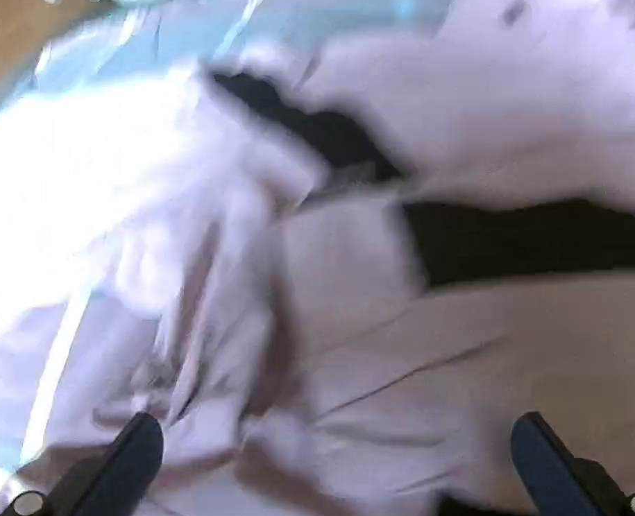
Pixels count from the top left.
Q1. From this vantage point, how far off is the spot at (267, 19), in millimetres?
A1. 470 millimetres

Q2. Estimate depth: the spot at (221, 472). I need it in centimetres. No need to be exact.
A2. 12 centimetres

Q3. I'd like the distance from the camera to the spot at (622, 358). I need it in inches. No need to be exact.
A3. 6 inches

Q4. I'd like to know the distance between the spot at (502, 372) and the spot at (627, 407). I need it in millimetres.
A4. 60 millimetres

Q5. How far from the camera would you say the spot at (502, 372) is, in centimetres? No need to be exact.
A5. 15 centimetres

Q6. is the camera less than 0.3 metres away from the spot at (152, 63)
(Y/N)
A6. N

